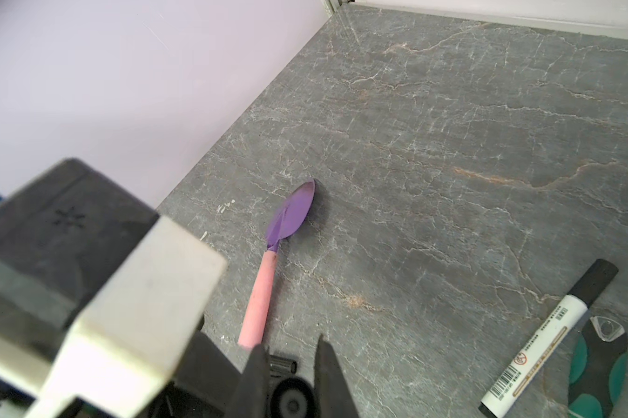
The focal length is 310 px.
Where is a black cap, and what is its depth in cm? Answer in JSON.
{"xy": [601, 273], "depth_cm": 22.6}
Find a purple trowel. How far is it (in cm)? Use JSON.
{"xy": [291, 215], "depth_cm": 38.5}
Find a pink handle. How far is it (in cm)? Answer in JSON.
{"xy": [257, 309], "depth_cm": 34.7}
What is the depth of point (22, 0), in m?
0.422
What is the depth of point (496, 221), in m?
0.282
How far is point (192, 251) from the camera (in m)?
0.071
